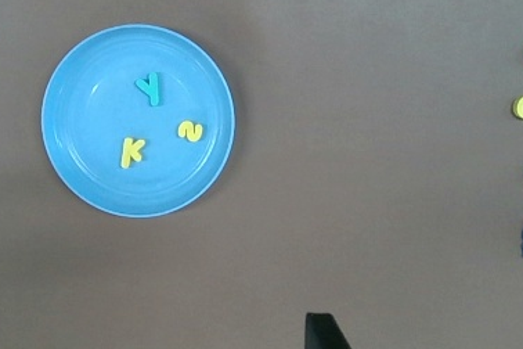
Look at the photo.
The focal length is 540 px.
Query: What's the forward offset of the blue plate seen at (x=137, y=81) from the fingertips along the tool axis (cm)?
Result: 40.4 cm
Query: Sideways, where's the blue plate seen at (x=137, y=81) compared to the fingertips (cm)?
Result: 3.7 cm to the left
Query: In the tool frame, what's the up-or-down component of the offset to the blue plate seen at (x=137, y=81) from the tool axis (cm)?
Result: 7.0 cm up
